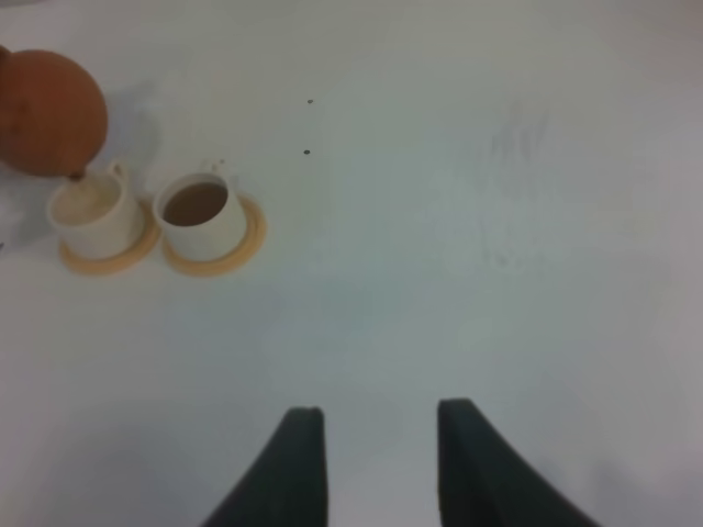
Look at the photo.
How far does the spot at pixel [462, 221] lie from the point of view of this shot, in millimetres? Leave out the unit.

440

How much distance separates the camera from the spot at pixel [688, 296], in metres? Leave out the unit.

0.382

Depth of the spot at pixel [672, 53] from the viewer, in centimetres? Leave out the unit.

51.1

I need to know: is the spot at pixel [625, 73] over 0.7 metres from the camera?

no

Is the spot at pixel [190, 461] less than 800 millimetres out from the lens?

yes

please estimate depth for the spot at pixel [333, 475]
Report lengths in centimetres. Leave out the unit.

34.7

